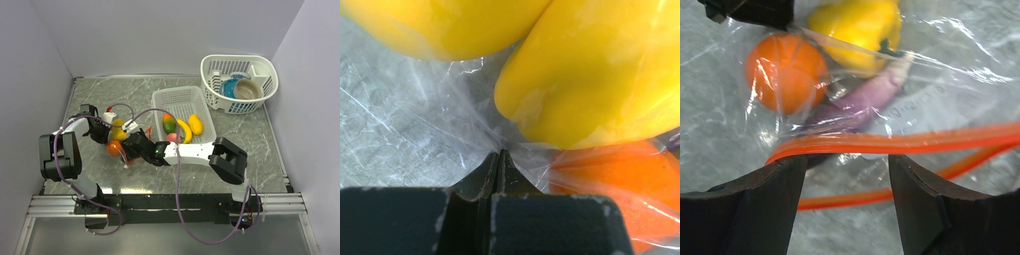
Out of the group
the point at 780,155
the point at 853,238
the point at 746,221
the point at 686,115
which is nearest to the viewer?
the point at 746,221

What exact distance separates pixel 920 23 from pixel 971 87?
9.4 centimetres

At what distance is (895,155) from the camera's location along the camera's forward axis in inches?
5.05

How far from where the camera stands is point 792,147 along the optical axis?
0.128 metres

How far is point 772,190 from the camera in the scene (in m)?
0.092

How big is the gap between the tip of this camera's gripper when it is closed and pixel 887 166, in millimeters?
93

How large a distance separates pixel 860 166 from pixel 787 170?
12.8 centimetres

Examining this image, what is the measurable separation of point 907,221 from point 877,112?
0.139 metres

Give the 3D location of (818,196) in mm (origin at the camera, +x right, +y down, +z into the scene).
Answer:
(-39, 77, 228)

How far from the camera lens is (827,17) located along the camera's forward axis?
7.48 inches

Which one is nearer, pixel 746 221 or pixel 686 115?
pixel 746 221

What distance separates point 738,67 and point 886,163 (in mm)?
206

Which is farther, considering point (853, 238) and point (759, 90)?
point (853, 238)

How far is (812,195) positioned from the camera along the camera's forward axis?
22.9 cm

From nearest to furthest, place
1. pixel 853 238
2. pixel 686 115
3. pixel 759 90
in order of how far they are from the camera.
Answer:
pixel 759 90 < pixel 853 238 < pixel 686 115

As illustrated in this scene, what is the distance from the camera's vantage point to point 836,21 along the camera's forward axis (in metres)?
0.187

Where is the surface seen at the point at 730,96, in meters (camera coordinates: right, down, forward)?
(-0.146, -0.035, 0.244)

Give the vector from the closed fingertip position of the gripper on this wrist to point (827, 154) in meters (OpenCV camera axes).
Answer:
(-0.025, 0.013, 0.084)

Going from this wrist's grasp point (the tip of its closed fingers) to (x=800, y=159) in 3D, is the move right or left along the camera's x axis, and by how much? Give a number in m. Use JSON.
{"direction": "left", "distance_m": 0.030}

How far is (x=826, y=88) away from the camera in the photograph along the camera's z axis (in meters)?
0.203

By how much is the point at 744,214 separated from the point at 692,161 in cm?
22.7

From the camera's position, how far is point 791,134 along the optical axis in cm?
23.2

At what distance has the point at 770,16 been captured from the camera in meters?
0.200

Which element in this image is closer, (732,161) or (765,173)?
(765,173)

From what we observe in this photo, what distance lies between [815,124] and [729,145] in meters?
0.105

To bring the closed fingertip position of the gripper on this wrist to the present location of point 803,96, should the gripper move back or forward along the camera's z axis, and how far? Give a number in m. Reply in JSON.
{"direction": "forward", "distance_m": 0.040}

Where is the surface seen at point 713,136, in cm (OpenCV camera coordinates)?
(-16.4, 1.2, 24.0)
